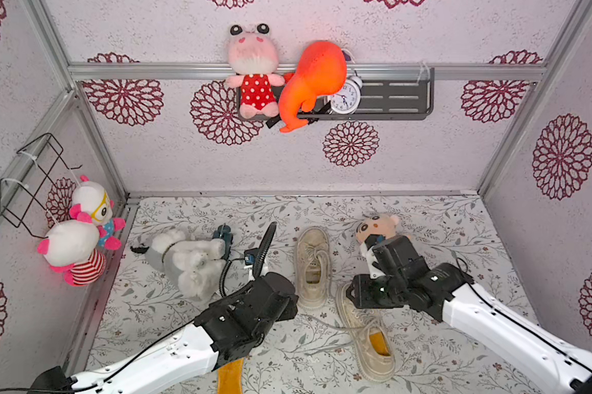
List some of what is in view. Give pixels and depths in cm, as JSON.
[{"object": "white plush yellow glasses", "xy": [91, 203], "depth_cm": 95.5}, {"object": "white plush red striped", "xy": [69, 248], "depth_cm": 86.7}, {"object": "pink frog plush red dress", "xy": [254, 53], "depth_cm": 83.5}, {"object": "teal handheld device", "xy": [223, 232], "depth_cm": 102.3}, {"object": "white alarm clock", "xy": [347, 101], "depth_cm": 91.9}, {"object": "orange plush toy", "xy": [320, 71], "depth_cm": 84.3}]
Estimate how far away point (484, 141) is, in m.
1.14
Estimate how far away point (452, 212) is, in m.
1.19
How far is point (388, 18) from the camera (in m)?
0.87
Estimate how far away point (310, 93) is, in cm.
86.6
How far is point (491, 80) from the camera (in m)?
0.99
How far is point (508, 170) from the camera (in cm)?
115.9
